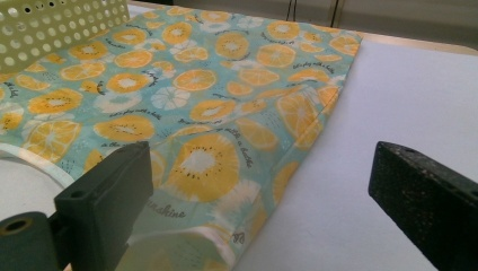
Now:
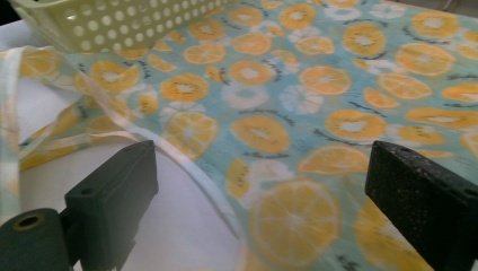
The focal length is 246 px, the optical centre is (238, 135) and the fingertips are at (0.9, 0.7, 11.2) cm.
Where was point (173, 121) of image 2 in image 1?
[36, 131]
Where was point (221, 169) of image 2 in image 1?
[79, 163]
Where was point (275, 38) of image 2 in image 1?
[157, 52]
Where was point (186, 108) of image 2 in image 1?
[53, 118]
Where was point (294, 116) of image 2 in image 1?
[163, 112]
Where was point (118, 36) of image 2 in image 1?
out of view
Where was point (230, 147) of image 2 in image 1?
[90, 142]
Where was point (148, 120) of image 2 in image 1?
[9, 135]
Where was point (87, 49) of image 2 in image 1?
out of view
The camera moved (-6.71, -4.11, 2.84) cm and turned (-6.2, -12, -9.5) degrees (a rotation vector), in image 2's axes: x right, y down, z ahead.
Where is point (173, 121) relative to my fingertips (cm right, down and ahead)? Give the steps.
Match in image 1: (36, 131)
Lens distortion: small
Corrected for the turn = (36, 131) rotated by (6.2, 12, 9.5) degrees = (113, 81)
Shift in x = 113 − 173 = -60 px
Pixels from centre = 113 − 238 = -125 px
Depth = (focal length × move right − pixels from centre × move ahead) / shift = (246 × (-6.71) − (-125) × 2.84) / (-60) = (-1650.66 − (-355)) / (-60) = -1295.66 / (-60) = 21.6 cm
Right of the camera = (x − centre x) × depth / focal length = (173 − 238) × 21.6 / 246 = -5.7 cm
Down from the camera = (y − centre y) × depth / focal length = (121 − 135) × 21.6 / 246 = -1.2 cm
Offset = (right, down, depth) − fingertips = (-5.7, -1.2, 21.6) − (0.9, 0.7, 11.2) = (-6.6, -1.9, 10.4) cm
If I closed now, would that point be between the fingertips? no
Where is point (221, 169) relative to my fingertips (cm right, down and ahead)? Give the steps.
Match in image 1: (79, 163)
Lens distortion: small
Corrected for the turn = (79, 163) rotated by (6.2, 12, 9.5) degrees = (144, 115)
Shift in x = 144 − 221 = -77 px
Pixels from centre = 144 − 238 = -94 px
Depth = (focal length × move right − pixels from centre × move ahead) / shift = (246 × (-6.71) − (-94) × 2.84) / (-77) = (-1650.66 − (-266.96)) / (-77) = -1383.7 / (-77) = 18.0 cm
Right of the camera = (x − centre x) × depth / focal length = (221 − 238) × 18.0 / 246 = -1.2 cm
Down from the camera = (y − centre y) × depth / focal length = (169 − 135) × 18.0 / 246 = 2.5 cm
Offset = (right, down, depth) − fingertips = (-1.2, 2.5, 18.0) − (0.9, 0.7, 11.2) = (-2.1, 1.8, 6.8) cm
If I closed now, would that point be between the fingertips? no
